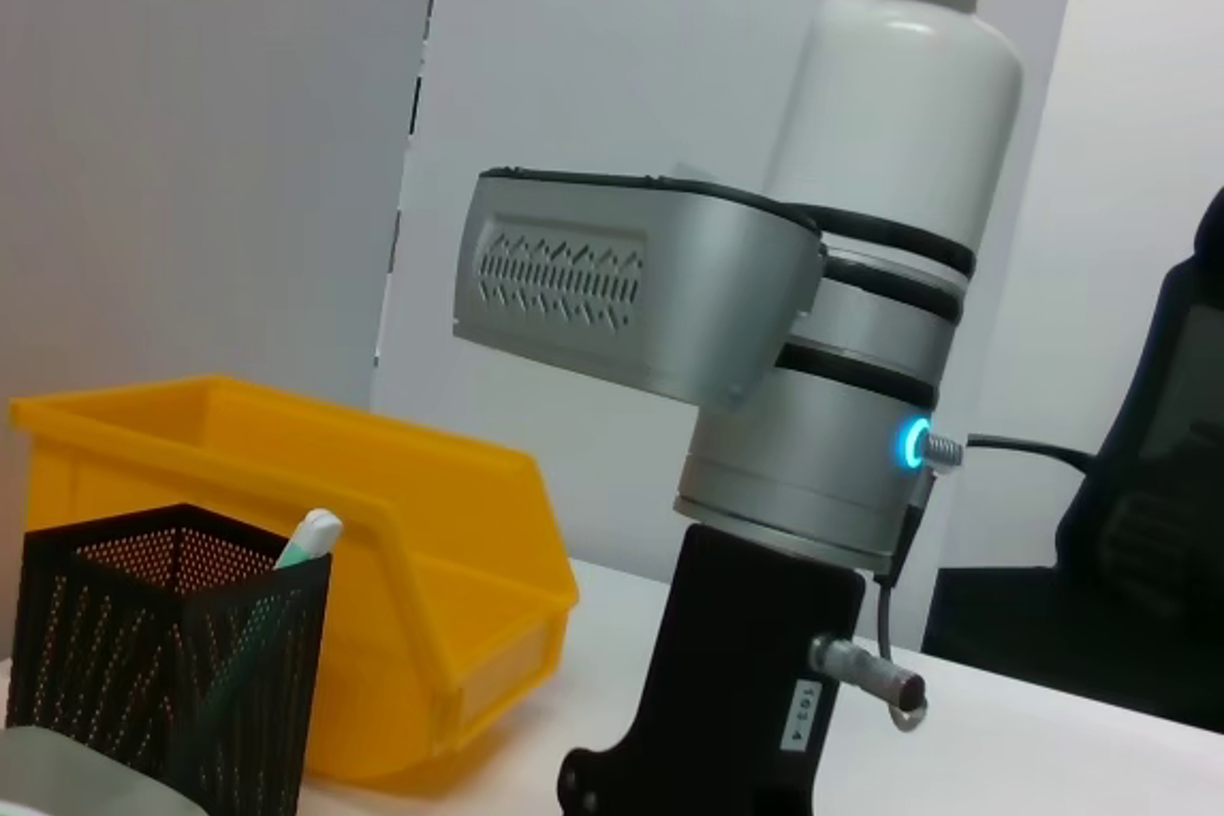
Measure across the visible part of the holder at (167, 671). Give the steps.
Actual span: about 9.7 cm
Opposite edges: (12, 656), (312, 701)
Apparent span = sqrt((312 - 12)^2 + (701 - 656)^2) = 303 px
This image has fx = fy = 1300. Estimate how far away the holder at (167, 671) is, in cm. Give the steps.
Distance = focal length * actual span / apparent span = 1300 * 9.7 / 303 = 41.6 cm
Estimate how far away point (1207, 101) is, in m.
2.32
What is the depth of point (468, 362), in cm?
90.3
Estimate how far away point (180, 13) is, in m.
0.65
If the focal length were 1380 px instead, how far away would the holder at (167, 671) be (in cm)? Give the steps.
Distance = focal length * actual span / apparent span = 1380 * 9.7 / 303 = 44.2 cm
